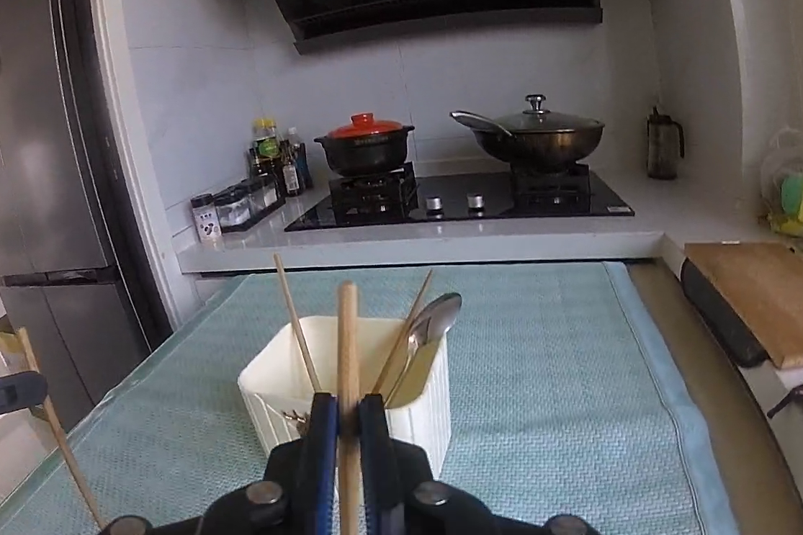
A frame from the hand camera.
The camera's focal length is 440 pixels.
Input: Subtracting the camera distance of the paler chopstick seen at (x=348, y=335) from that of the wok seen at (x=531, y=134), is the result negative or positive?
Output: positive
Input: In image pixel coordinates, with x growing rightward, does the wok seen at (x=531, y=134) have a smaller x value than the paler chopstick seen at (x=348, y=335)?
Output: no
Input: Comparing closeness to the camera, which of these claims is accurate: the paler chopstick seen at (x=348, y=335) is nearer or the stove seen at (x=461, y=204) is nearer?
Output: the paler chopstick is nearer
Input: If the image centre were the origin and the x-axis pointed left, would the wok seen at (x=531, y=134)'s x value be positive or negative?
Output: negative
